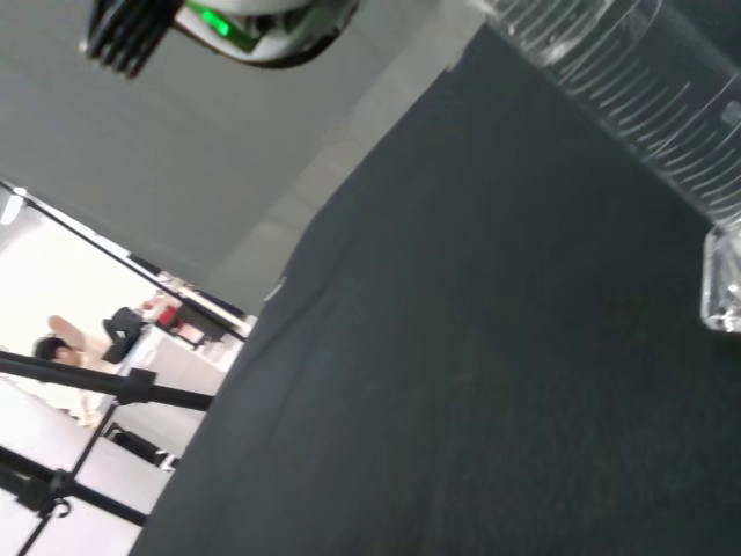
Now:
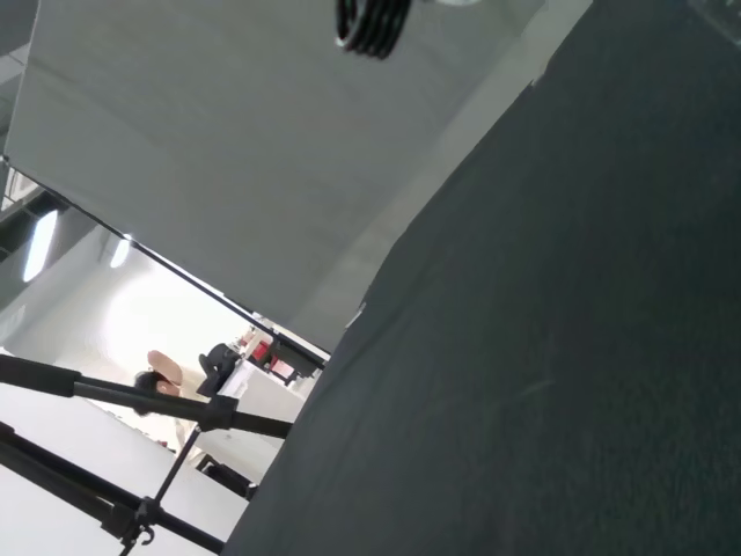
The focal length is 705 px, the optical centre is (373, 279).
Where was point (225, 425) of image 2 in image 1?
[143, 399]
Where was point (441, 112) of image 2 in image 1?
[358, 81]
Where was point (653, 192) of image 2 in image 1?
[564, 203]
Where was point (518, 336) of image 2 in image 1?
[442, 327]
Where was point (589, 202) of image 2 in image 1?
[507, 203]
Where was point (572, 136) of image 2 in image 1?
[490, 132]
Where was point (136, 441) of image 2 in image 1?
[37, 410]
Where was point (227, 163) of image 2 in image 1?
[135, 124]
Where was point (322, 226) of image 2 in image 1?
[236, 192]
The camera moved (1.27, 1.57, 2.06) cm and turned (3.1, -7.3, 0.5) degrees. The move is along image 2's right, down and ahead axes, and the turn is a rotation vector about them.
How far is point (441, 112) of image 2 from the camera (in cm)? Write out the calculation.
In image 1: (358, 81)
Lens distortion: small
With the camera's turn undone = (358, 81) rotated by (-3.1, 7.3, -0.5) degrees = (446, 120)
Disparity in y = 120 - 112 = 8 px, too small to triangulate
Depth ≈ 170.2 cm
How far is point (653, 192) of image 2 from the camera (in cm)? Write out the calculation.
In image 1: (564, 203)
Lens distortion: small
With the camera's turn undone = (564, 203) rotated by (-3.1, 7.3, -0.5) degrees = (663, 237)
Disparity in y = 237 - 192 = 45 px
Pixels from centre = 237 - 279 = -42 px
Depth = (focal length · move down - pixels from centre · move ahead) / disparity = (705 · 1.57 - (-42) · 2.06) / 45 = (1106.85 - (-86.52)) / 45 = 1193.37 / 45 = 26.5 cm
